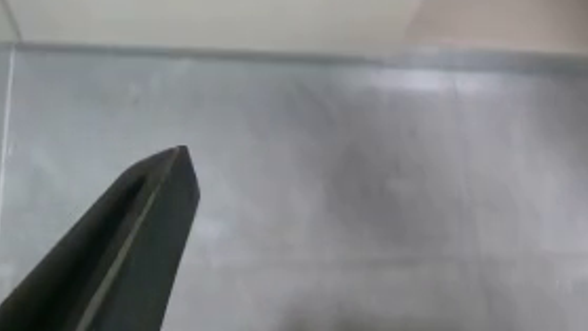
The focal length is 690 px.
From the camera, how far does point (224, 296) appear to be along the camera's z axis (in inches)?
30.12

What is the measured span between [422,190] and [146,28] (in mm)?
366

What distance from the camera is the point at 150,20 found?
2.235 feet

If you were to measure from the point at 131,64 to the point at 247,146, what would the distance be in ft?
0.526

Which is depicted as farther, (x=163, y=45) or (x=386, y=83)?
(x=386, y=83)

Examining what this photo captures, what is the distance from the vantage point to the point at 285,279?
78.1cm

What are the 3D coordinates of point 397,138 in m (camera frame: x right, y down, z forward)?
(0.130, -0.034, 0.859)

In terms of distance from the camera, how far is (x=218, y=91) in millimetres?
843

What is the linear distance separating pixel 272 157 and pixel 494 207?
280 millimetres

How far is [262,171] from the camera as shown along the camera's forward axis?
82.0cm

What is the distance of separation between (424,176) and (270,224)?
7.85 inches

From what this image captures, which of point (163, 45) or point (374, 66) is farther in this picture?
point (374, 66)

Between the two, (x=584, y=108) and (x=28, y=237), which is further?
(x=584, y=108)

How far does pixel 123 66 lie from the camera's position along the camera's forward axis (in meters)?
0.835

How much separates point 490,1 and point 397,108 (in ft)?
0.569

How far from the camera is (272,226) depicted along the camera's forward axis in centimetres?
80.0

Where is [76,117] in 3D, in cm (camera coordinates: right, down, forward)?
(-23.2, -5.2, 80.8)

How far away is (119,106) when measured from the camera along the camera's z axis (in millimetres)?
819

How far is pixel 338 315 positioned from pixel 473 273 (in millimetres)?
174

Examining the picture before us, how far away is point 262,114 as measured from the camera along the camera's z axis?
84.2cm

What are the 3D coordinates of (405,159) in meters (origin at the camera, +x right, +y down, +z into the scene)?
(0.140, -0.008, 0.851)
